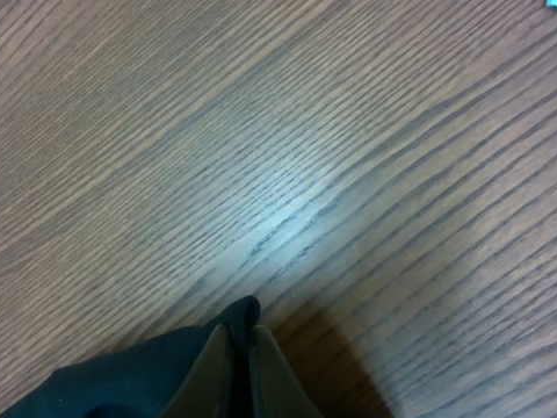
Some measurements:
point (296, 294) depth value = 8.4 inches
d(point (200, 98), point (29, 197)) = 5.4 inches
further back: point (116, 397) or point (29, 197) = point (29, 197)
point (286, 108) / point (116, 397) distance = 7.6 inches
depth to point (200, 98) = 9.2 inches
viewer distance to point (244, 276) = 8.6 inches
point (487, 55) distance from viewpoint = 8.3 inches
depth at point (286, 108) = 8.8 inches
